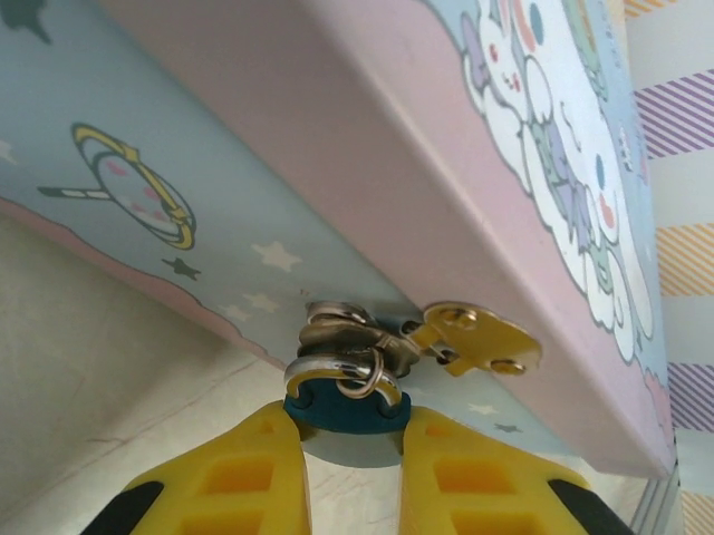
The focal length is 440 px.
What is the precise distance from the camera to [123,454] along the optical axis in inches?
3.91

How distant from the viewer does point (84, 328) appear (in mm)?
95

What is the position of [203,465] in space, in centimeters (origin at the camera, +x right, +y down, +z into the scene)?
(-2.2, 3.0, 6.7)

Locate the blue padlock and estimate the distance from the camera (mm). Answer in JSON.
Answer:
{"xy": [340, 404], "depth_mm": 80}

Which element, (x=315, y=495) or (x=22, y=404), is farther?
(x=22, y=404)

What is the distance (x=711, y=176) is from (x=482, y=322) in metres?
0.616

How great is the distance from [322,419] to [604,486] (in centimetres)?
36.3

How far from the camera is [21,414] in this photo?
8.7 centimetres

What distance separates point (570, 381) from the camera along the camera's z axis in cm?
7.2

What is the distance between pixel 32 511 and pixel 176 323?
4.6 cm

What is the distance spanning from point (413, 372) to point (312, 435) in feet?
0.074

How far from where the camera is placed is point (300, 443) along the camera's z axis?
0.245 feet

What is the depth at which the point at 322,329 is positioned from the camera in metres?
0.076

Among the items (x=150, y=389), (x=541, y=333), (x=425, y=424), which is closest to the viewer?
(x=541, y=333)

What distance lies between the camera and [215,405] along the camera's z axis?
0.116 meters

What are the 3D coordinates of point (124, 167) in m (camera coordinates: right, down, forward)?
(-0.032, -0.014, 0.061)

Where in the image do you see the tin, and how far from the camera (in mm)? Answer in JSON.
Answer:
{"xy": [334, 155], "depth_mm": 48}

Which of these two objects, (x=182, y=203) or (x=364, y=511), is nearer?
(x=182, y=203)

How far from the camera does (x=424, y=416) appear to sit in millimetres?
84
